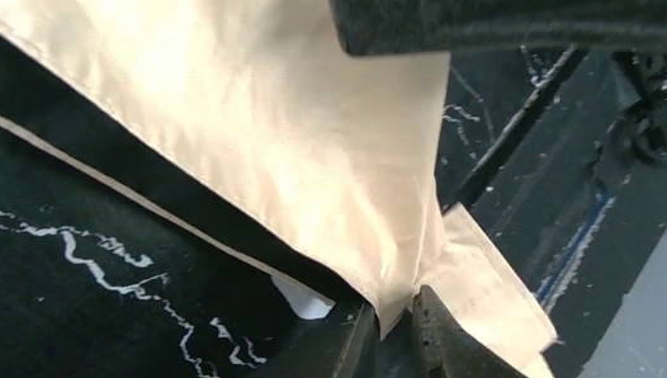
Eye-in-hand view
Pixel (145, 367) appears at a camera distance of 15 cm.
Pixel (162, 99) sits 14 cm from the camera.
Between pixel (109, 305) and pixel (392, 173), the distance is 8 cm.
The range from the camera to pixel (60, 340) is 14 cm.
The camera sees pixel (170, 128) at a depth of 14 cm.
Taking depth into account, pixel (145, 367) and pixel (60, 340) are 2 cm apart.
